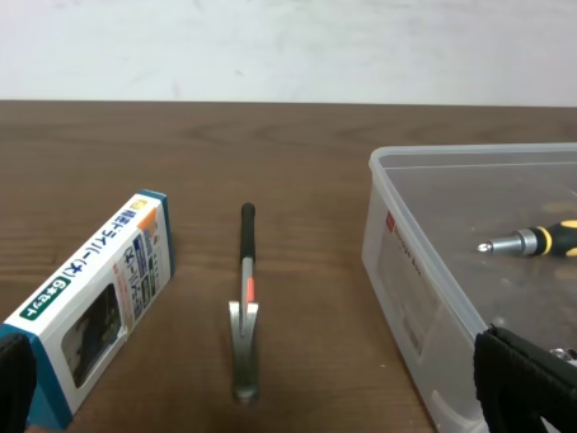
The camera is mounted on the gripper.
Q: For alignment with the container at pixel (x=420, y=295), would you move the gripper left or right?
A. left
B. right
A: B.
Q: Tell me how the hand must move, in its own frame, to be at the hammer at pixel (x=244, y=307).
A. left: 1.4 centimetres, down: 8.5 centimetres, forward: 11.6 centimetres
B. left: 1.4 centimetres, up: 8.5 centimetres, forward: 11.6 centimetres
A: A.
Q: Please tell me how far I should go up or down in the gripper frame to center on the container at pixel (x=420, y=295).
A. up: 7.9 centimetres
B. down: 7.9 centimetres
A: B.
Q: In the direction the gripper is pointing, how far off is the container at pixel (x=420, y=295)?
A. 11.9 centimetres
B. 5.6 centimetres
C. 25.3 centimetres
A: A.
